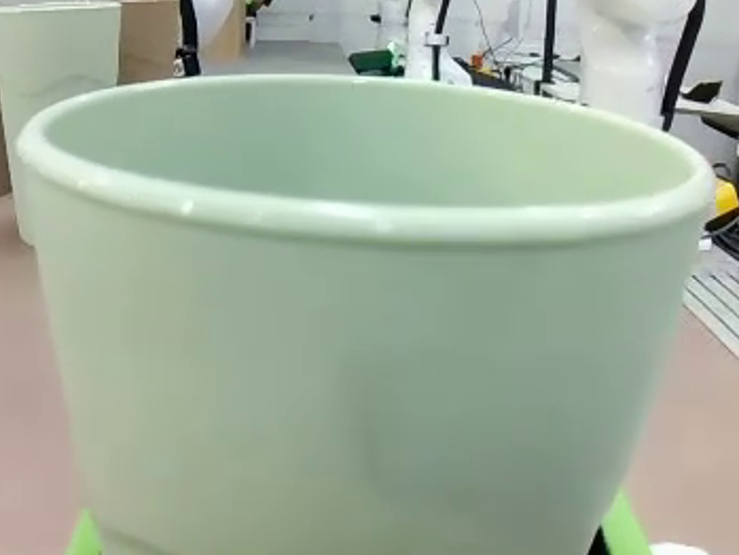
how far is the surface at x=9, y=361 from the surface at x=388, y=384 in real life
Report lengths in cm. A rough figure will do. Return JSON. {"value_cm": 33}
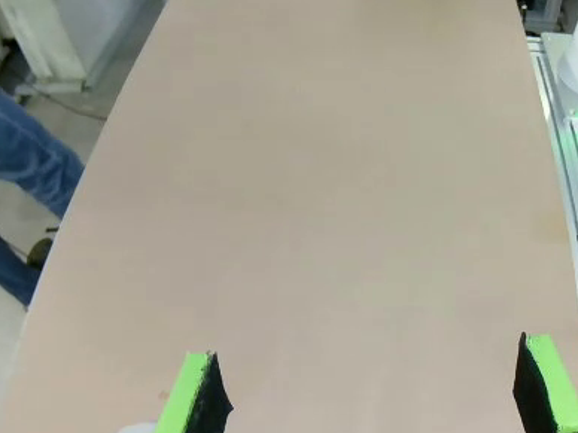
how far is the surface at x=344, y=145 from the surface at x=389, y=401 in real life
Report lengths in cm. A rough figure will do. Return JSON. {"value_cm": 32}
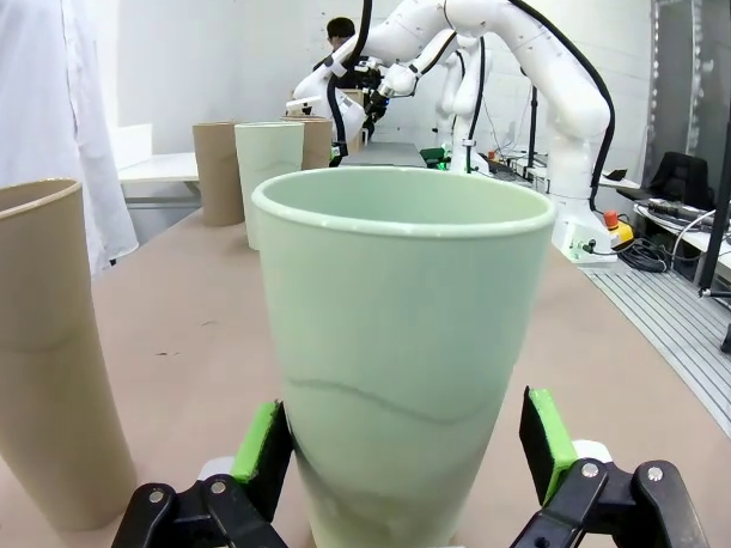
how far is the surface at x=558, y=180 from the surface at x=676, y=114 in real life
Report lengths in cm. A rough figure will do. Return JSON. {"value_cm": 324}
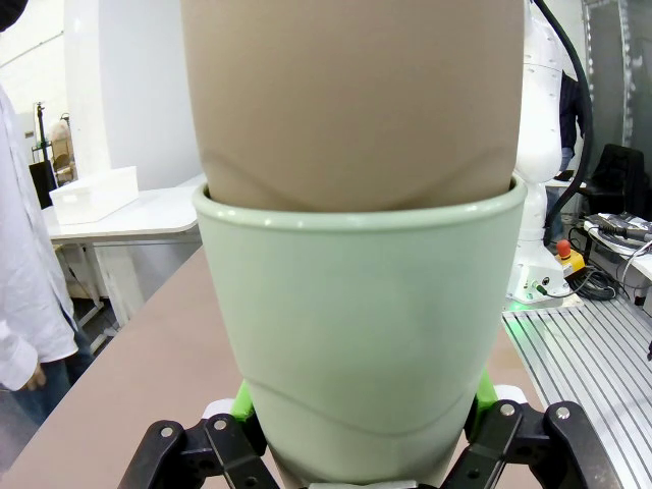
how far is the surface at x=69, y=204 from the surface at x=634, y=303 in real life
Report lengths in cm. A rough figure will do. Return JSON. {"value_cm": 191}
